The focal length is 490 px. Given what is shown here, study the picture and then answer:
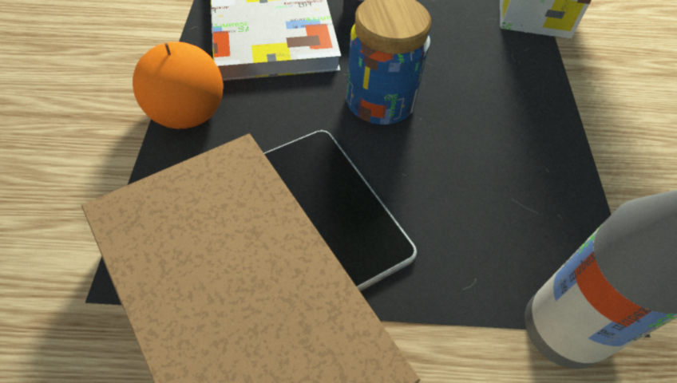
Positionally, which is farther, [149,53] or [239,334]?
[149,53]

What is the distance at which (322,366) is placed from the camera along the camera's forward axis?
0.888 ft

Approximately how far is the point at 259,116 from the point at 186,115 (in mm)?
72

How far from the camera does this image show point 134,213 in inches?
12.64

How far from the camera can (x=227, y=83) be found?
0.470m

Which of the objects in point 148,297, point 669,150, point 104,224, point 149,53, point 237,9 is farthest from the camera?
point 237,9

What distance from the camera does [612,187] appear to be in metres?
0.420

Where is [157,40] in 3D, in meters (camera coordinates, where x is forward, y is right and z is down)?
(0.503, -0.186, -0.156)

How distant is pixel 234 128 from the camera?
43.8 centimetres

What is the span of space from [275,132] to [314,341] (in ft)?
0.706

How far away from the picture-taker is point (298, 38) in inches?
19.03

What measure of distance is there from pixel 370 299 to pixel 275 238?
8.7cm

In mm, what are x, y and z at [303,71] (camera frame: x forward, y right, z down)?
(483, -34, -119)

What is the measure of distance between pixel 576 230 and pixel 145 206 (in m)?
0.327

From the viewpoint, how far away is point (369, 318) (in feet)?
0.943

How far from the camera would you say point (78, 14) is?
521 mm

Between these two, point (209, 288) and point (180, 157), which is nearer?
point (209, 288)
